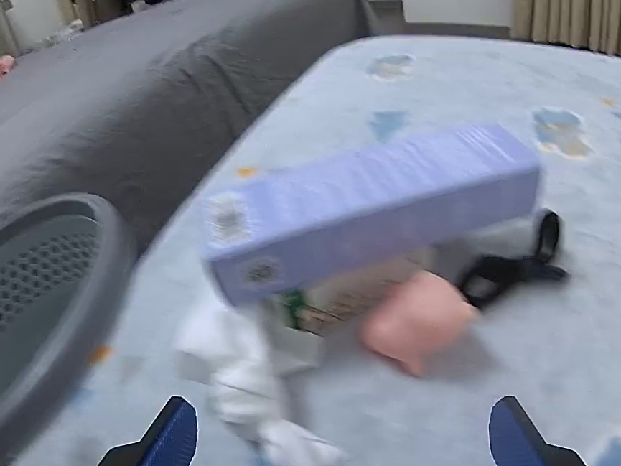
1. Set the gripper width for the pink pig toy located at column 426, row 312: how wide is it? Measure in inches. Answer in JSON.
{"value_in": 1.2}
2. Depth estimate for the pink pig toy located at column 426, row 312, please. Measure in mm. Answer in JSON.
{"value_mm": 172}
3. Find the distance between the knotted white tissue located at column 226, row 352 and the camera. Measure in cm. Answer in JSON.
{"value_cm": 17.2}
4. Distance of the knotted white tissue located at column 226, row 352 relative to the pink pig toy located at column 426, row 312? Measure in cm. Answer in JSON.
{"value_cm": 8.1}
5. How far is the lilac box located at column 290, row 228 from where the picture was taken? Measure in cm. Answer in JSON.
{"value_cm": 16.4}
